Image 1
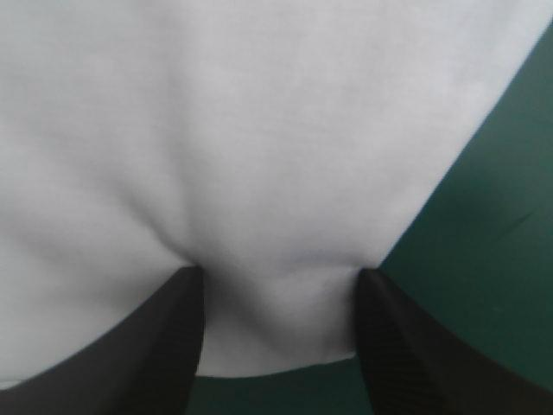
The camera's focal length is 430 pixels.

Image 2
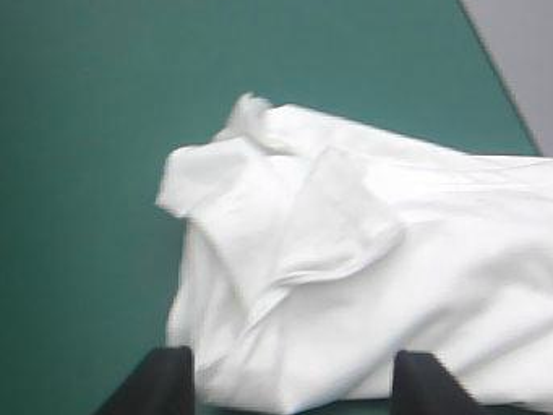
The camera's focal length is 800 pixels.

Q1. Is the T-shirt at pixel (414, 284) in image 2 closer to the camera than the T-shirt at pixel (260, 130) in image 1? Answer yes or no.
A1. No

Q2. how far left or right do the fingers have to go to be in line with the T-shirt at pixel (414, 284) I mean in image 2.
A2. 7.4 centimetres right

